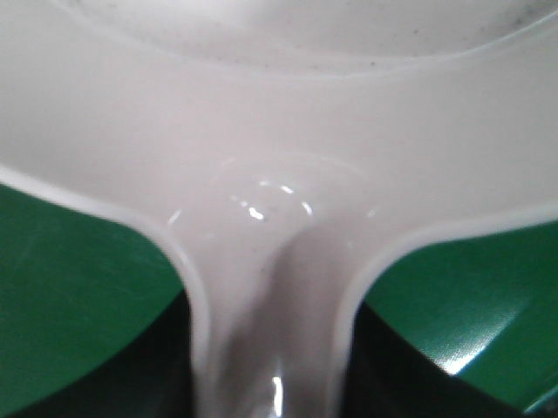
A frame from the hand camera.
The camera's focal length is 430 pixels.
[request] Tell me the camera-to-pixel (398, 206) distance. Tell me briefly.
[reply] The distance between the lens and pixel (398, 206) is 11.5cm.
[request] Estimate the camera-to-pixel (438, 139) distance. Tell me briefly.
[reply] The range from the camera to pixel (438, 139) is 11.7cm.
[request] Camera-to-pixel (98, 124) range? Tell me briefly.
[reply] In this image, the depth of pixel (98, 124) is roughly 11.4cm.
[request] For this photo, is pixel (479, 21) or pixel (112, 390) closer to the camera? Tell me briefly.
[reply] Between pixel (479, 21) and pixel (112, 390), the one that comes first in depth is pixel (112, 390).
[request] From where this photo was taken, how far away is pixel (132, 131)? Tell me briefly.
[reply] Looking through the camera, pixel (132, 131) is about 11.7cm away.
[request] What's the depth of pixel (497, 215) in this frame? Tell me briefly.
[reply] The camera sees pixel (497, 215) at a depth of 13.4cm.
